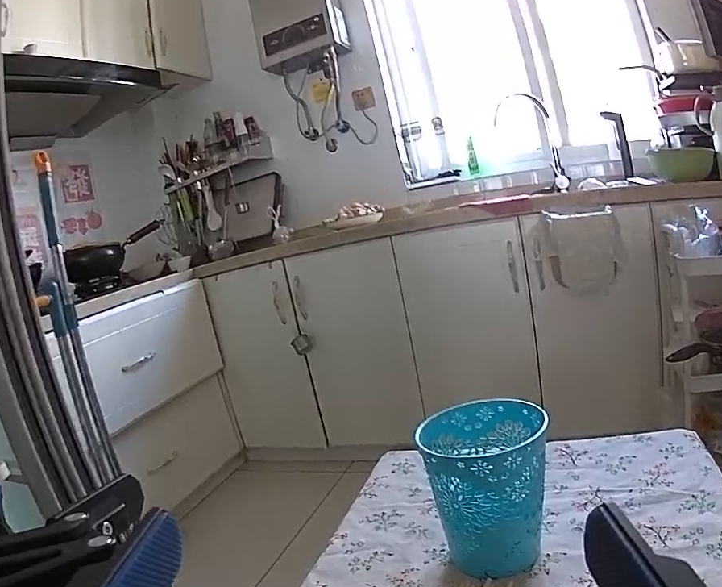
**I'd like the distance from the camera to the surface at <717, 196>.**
About 106 centimetres.

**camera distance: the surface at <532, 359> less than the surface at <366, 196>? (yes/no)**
Yes.

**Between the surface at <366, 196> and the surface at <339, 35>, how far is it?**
About 68 centimetres.

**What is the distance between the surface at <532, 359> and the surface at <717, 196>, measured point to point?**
About 72 centimetres.

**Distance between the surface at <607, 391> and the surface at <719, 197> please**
About 65 centimetres.

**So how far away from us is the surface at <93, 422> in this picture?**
About 69 centimetres.

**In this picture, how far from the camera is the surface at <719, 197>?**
About 106 centimetres.

